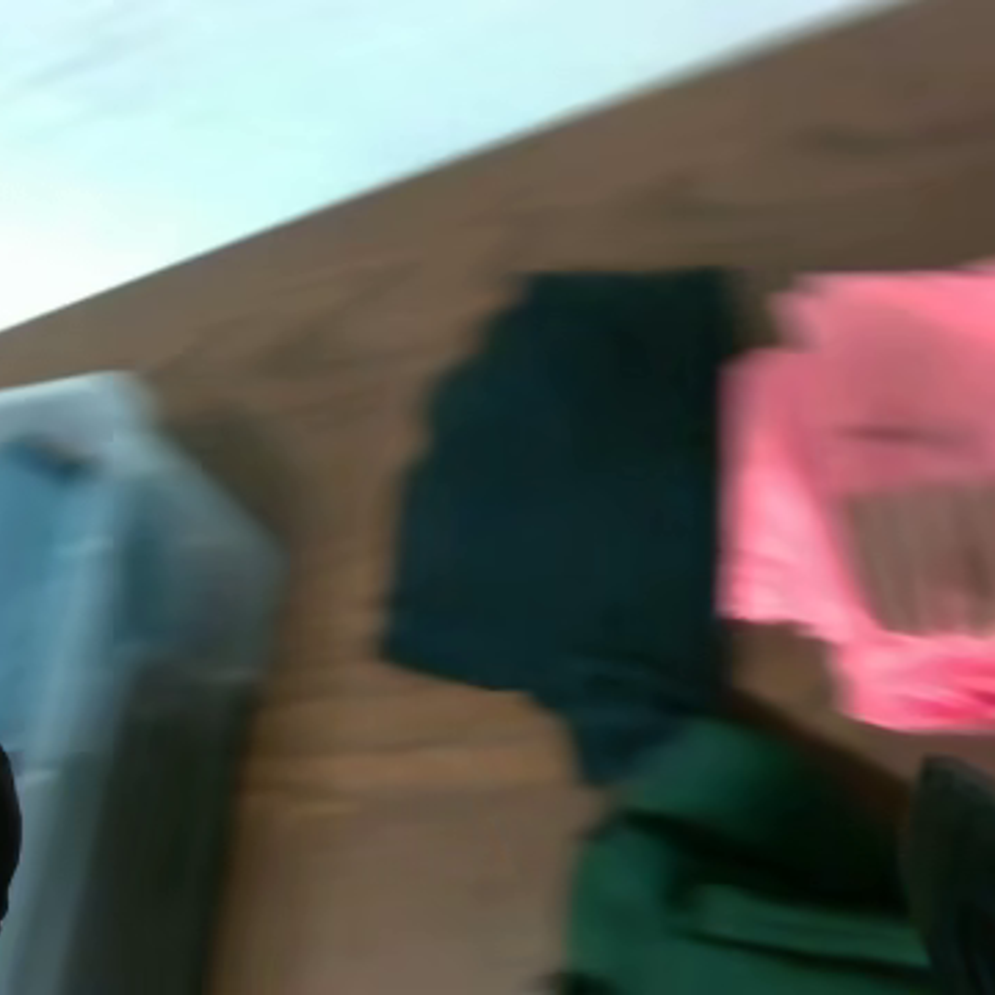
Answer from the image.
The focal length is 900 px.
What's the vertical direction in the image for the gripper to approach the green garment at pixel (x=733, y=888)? down
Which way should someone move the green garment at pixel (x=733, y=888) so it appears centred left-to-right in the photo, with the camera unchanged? left
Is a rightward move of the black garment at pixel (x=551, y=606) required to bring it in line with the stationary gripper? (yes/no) No
